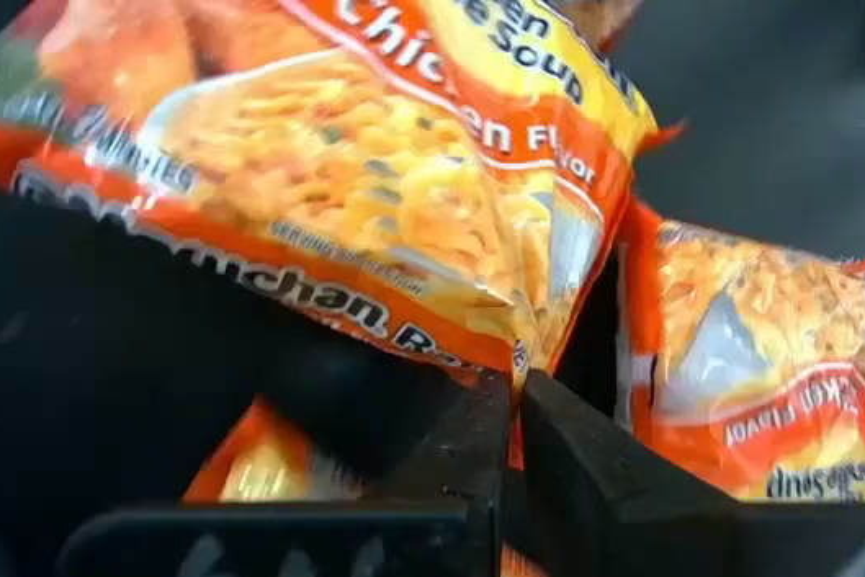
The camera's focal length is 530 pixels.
**Question:** How far should the end effector advance along its axis to be level with the packet at (764, 378)?
**Answer:** Approx. 35 millimetres.

**Question:** How far should you strafe to line up with the packet at (764, 378)?
**Answer:** About 73 millimetres to the right.

